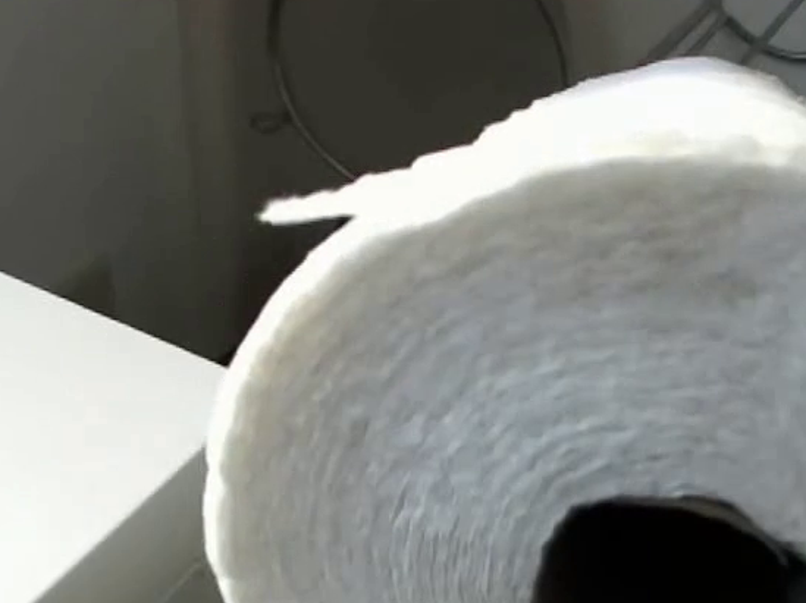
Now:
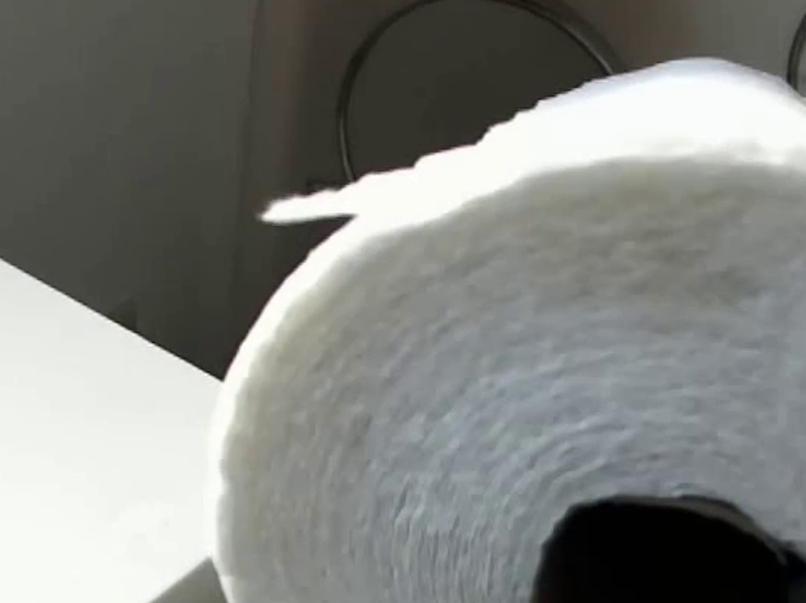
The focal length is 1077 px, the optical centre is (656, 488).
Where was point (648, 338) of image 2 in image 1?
moved
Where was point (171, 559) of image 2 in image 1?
[119, 496]
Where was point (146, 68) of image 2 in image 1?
[73, 29]
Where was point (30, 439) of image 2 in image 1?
out of view
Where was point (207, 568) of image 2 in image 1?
[152, 500]
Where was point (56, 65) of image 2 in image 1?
out of view
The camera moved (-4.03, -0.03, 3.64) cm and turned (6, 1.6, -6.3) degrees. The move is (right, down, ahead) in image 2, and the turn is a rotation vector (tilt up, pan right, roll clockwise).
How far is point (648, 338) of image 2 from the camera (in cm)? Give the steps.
Match in image 1: it moved, so can't triangulate
Depth ≈ 13.8 cm
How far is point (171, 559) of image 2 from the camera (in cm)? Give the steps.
Match in image 1: (119, 496)
Lens distortion: small
With the camera's turn undone = (119, 496) rotated by (-6, -1.6, 6.3) degrees = (75, 548)
Parallax in x = 75 − 171 = -96 px
Pixels from centre = 75 − 656 = -581 px
Depth = (focal length × move right − pixels from centre × move ahead) / parallax = (1077 × (-4.03) − (-581) × 3.64) / (-96) = (-4340.31 − (-2114.84)) / (-96) = -2225.47 / (-96) = 23.2 cm
